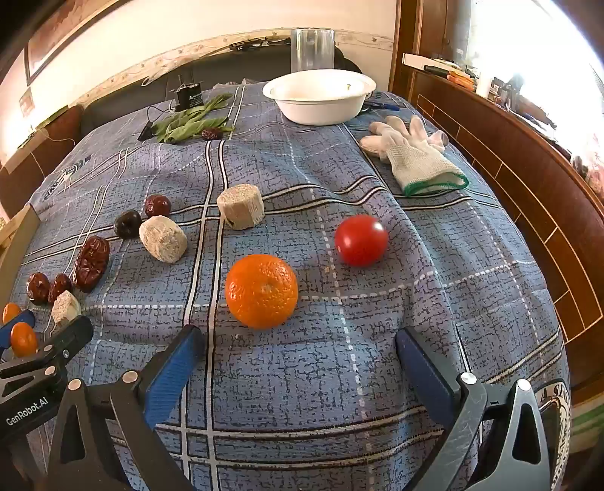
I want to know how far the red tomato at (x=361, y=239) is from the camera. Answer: ~12.0 cm
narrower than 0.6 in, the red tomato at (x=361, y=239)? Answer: no
